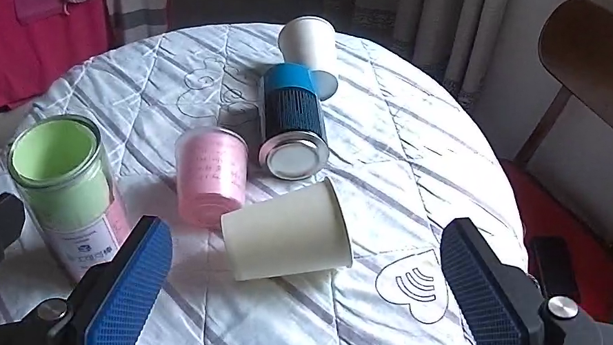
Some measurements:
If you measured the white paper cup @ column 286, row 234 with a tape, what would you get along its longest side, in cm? around 8.4 cm
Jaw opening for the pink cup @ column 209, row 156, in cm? around 5.7 cm
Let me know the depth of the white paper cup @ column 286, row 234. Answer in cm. around 28.6 cm
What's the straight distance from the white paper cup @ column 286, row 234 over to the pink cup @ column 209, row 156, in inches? around 3.8 in
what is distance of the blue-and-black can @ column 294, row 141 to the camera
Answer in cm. around 37.0 cm
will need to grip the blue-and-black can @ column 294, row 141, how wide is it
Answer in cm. around 5.6 cm
